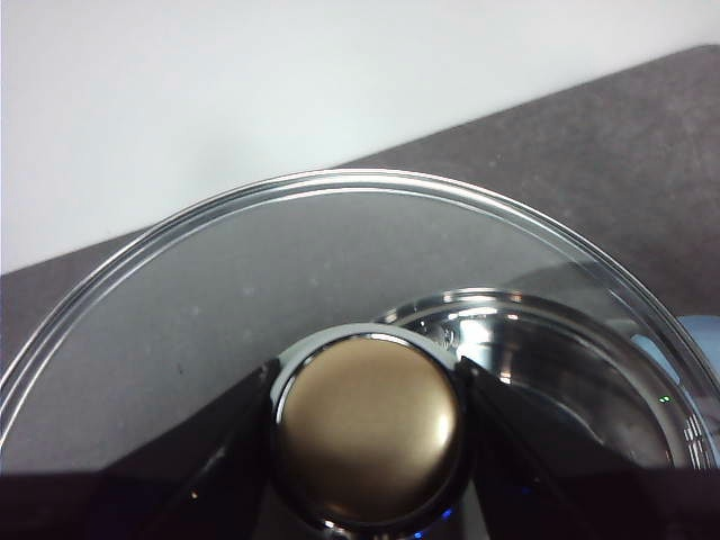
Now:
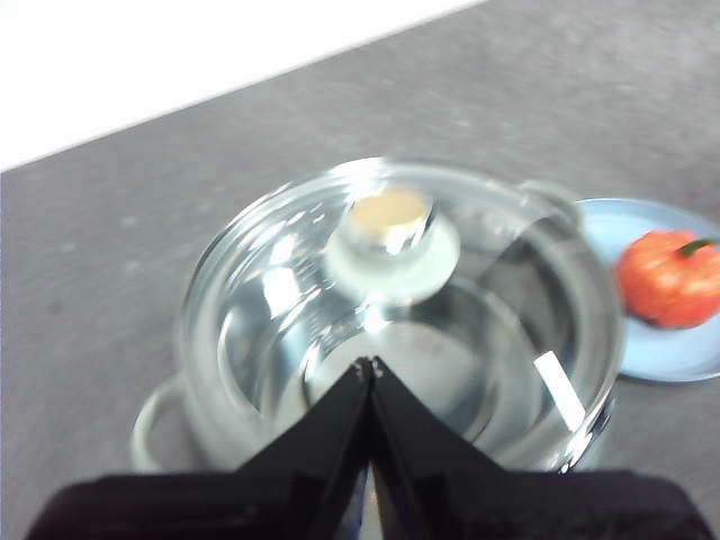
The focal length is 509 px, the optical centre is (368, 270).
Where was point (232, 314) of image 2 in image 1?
hidden
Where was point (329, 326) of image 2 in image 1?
hidden
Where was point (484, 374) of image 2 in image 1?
hidden
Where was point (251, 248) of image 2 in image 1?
hidden
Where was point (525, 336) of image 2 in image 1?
hidden
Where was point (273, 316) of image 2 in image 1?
hidden
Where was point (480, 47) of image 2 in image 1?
[589, 132]
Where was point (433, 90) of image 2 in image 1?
[538, 176]
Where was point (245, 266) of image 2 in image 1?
hidden
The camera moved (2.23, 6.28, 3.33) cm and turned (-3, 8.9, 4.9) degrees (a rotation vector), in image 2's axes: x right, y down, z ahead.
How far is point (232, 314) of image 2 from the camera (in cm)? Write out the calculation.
Same point in image 1: hidden, so can't triangulate
Depth ≈ 31.8 cm
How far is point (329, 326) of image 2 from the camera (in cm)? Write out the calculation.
Same point in image 1: hidden, so can't triangulate
Depth ≈ 40.0 cm
